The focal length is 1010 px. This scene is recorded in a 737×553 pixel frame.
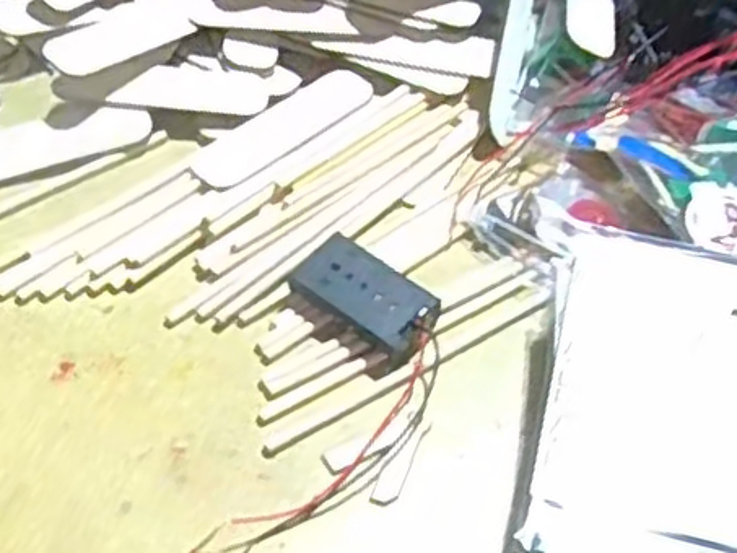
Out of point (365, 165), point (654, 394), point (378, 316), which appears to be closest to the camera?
point (654, 394)

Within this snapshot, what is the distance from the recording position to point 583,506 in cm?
33.6

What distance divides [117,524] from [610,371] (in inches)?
7.34

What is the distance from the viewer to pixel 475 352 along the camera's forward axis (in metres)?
0.418

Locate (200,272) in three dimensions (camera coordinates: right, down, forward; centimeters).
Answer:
(-7.2, -0.2, 43.8)

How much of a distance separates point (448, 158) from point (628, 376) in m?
0.167

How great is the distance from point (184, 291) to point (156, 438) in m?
0.072

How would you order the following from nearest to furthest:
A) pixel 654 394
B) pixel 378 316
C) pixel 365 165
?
pixel 654 394
pixel 378 316
pixel 365 165

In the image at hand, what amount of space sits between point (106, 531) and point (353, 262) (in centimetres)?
14.6

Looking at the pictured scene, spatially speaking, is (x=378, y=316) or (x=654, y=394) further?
(x=378, y=316)

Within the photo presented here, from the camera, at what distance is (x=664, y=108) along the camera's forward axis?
48.2 centimetres

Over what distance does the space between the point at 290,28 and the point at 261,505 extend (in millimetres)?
265

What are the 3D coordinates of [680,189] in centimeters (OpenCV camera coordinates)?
(13.8, -3.8, 44.8)

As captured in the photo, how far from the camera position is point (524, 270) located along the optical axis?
0.448 metres

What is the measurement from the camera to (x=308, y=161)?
1.566 feet

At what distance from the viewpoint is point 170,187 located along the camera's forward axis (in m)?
0.467

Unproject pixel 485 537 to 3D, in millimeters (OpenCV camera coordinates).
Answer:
(42, 94, 366)

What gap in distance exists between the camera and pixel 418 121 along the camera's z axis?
50.7cm

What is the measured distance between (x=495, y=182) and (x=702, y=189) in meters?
0.093

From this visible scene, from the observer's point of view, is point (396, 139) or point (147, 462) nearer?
point (147, 462)

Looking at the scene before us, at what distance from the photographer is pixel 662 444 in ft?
1.154

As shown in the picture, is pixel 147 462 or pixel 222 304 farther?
pixel 222 304

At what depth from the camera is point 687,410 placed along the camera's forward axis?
361 mm
